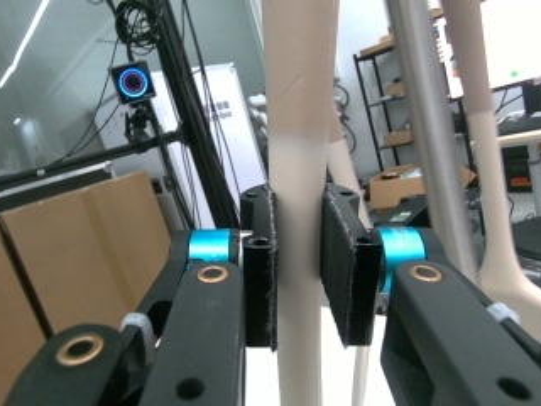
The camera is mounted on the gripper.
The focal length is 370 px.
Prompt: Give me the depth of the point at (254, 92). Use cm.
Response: roughly 333.3 cm

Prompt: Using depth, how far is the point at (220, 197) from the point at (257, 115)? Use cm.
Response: roughly 144.3 cm

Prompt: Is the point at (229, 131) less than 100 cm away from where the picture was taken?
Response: no

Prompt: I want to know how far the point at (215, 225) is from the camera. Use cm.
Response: roughly 156.7 cm

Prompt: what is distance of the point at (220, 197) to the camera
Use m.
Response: roughly 1.498 m

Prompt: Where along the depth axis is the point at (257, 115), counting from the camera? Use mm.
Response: roughly 2789 mm

